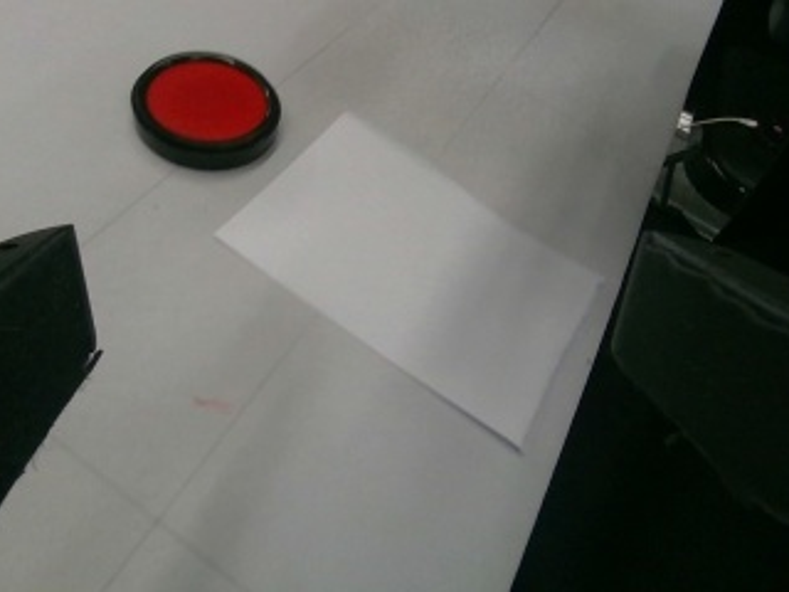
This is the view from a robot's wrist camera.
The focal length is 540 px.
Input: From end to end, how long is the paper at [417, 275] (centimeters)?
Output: 14.9 centimeters
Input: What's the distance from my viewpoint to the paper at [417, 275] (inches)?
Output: 9.3 inches
